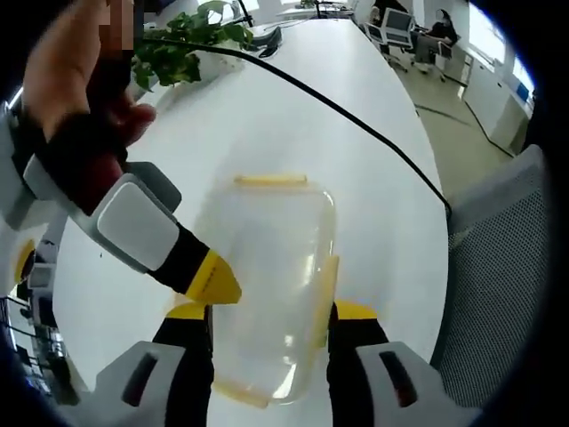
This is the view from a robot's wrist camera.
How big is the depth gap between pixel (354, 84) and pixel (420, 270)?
146 millimetres
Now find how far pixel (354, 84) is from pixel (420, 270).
365 millimetres
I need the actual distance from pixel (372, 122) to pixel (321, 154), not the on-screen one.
114 millimetres
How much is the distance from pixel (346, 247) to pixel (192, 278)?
158 millimetres
